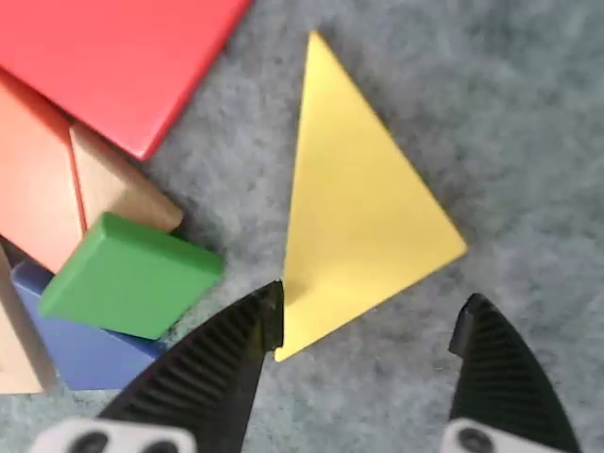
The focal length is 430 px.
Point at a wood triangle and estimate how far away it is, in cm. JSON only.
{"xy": [25, 367], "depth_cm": 14.3}
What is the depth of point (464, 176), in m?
0.12
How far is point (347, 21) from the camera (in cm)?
10.0
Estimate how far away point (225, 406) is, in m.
0.08
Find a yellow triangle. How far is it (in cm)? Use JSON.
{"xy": [370, 231], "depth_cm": 12.1}
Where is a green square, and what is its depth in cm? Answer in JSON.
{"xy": [133, 277], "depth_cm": 12.0}
